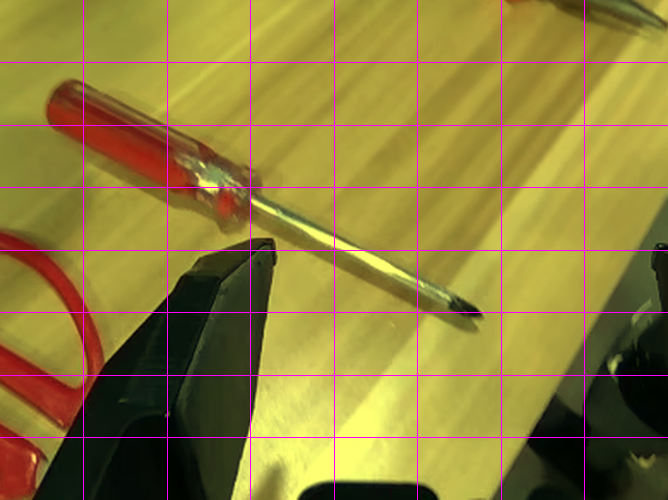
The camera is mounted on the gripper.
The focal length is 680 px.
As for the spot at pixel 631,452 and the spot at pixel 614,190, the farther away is the spot at pixel 631,452.
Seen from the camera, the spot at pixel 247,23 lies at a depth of 31 cm.
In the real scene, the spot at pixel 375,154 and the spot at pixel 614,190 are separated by 10 cm, point to point.
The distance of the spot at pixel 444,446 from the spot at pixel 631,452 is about 44 cm.
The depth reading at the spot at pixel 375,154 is 28 cm.
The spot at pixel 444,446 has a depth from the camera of 23 cm.
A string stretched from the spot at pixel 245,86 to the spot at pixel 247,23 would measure 4 cm.
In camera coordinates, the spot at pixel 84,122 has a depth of 26 cm.
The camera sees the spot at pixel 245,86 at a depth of 29 cm.
